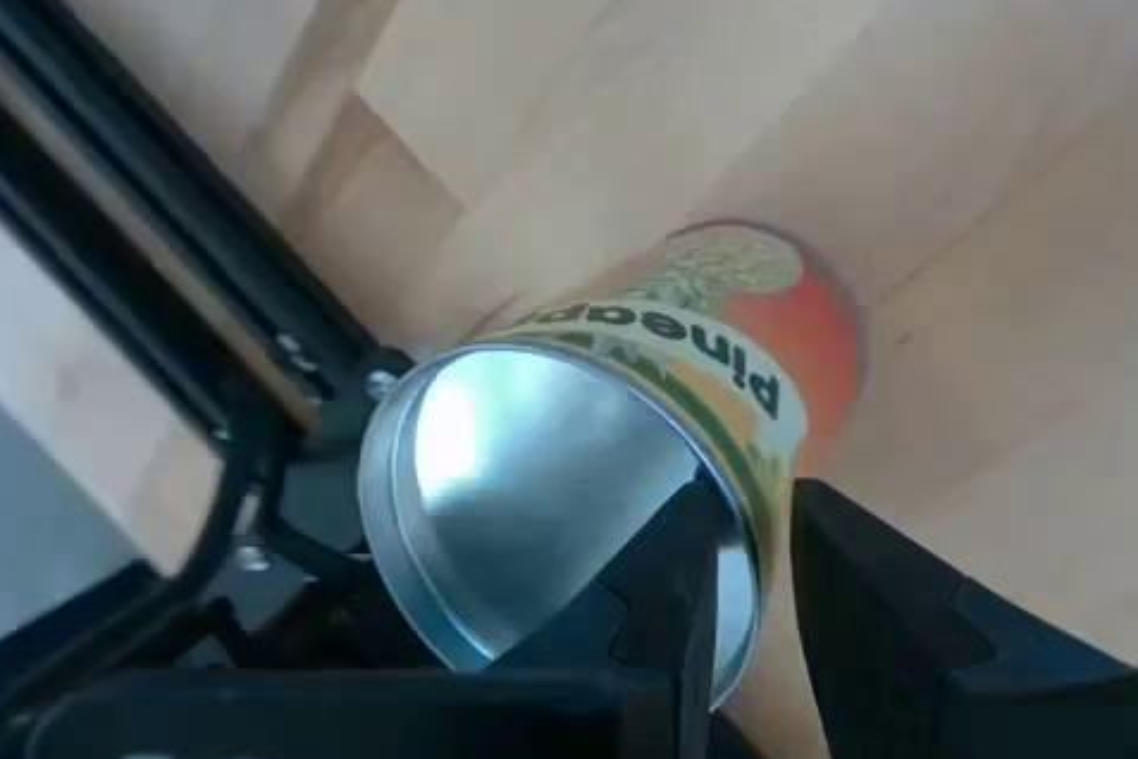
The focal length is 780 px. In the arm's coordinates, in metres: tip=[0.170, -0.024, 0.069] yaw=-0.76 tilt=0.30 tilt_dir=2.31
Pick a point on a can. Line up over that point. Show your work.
Can: pixel (683, 371)
Spot straight below the gripper: (743, 513)
Error right in the image ≈ -0.009 m
Error up in the image ≈ 0.019 m
Image right, in the arm's axes = (cos(yaw), sin(yaw)) = (cos(-0.76), sin(-0.76)) = (0.725, -0.689)
Image up, in the arm's axes = (-sin(yaw), cos(yaw)) = (0.689, 0.725)
Move = error right × image right + error up × image up = -0.009 × (0.725, -0.689) + 0.019 × (0.689, 0.725) = (0.007, 0.020) m
Goal = tip + move = (0.170, -0.024) + (0.007, 0.020) = (0.177, -0.004) m
Length of the move = √(0.007² + 0.020²) = 0.021 m
Lined up already (within 0.02 m)? 0.021 ≥ 0.02, so no
